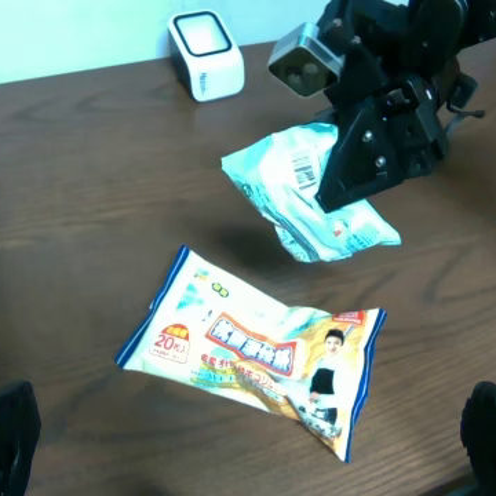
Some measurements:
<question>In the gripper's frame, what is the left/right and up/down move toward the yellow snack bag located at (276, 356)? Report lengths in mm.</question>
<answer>26 right, 199 down</answer>
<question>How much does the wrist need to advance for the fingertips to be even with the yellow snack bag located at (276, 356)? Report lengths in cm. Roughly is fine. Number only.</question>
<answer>26</answer>
